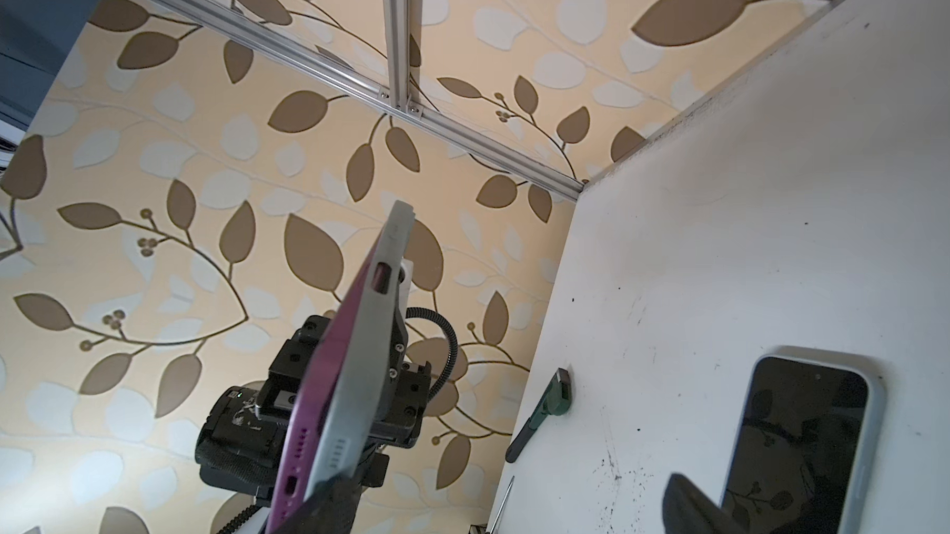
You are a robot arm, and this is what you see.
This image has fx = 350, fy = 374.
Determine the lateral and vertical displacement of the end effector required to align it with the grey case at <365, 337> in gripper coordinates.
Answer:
Left 37 mm, then up 34 mm.
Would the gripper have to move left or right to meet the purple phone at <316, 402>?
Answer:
Left.
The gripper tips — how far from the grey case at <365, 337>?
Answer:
Approximately 54 mm.
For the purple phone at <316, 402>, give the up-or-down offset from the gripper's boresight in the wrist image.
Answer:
Up 26 mm.
